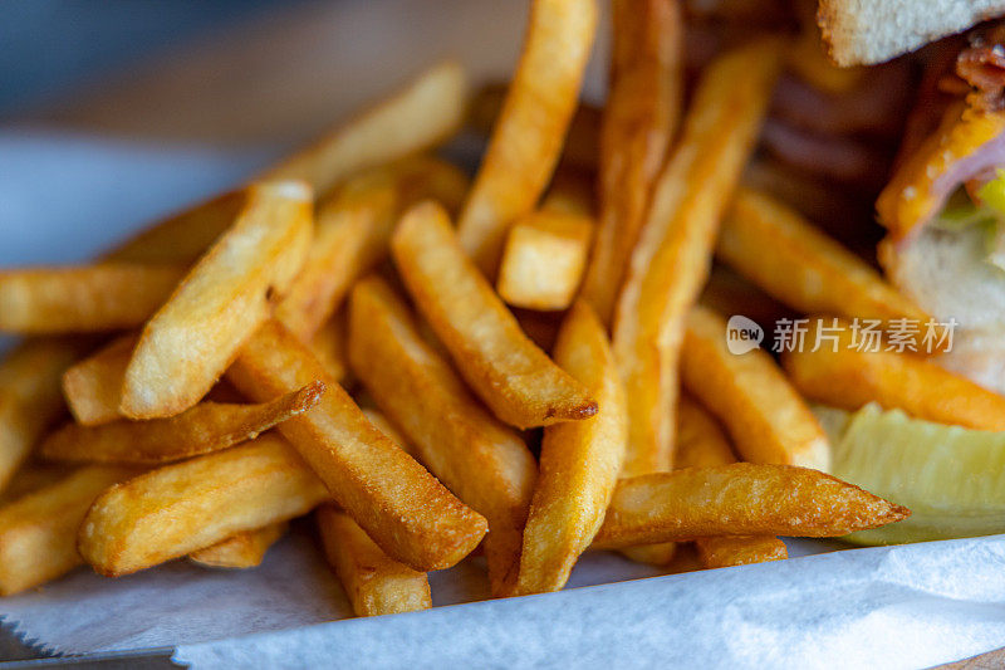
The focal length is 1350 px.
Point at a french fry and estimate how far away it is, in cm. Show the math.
Pixel: (685, 243)
Edges: (624, 473), (745, 47)
Apparent span = √((745 - 624)² + (473 - 47)²) = 443 px
Physical span ≈ 8.5 cm
Depth = focal length · physical span / apparent span = 1350 · 8.5 / 443 = 25.9 cm
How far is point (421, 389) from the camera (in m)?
0.236
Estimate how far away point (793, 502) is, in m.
0.213
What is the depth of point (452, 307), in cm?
24.0
